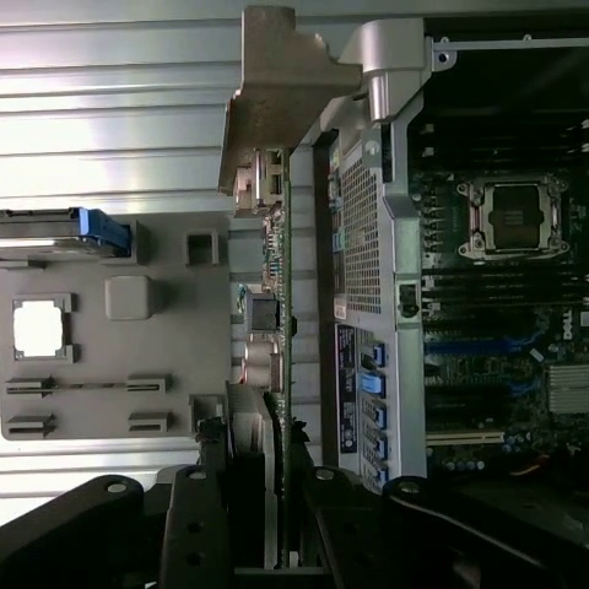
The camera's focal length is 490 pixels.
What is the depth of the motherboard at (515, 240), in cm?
44.4
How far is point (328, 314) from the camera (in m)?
0.44
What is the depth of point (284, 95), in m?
0.11
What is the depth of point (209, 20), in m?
0.45
